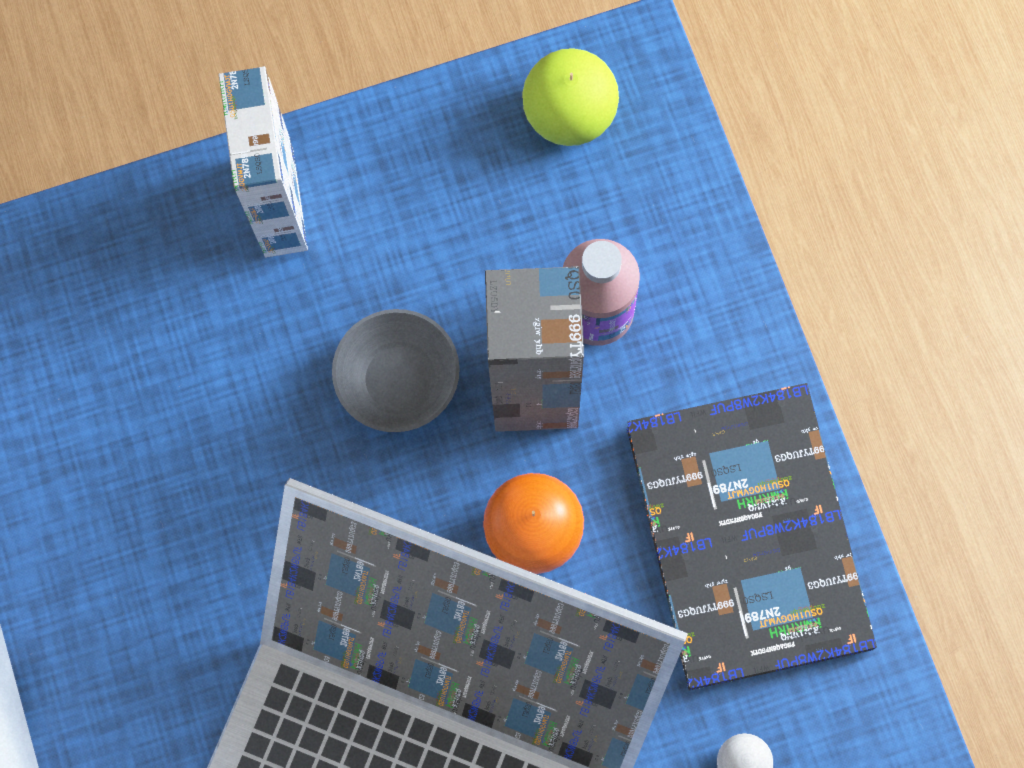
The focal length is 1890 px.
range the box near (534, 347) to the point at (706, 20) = 1.1 m
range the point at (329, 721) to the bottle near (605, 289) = 0.4 m
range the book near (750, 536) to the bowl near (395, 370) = 0.3 m
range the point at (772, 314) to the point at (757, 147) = 0.7 m
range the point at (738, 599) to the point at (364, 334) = 0.4 m
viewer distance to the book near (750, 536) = 1.5 m
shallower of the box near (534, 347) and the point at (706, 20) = the box near (534, 347)
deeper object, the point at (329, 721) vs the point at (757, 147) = the point at (757, 147)
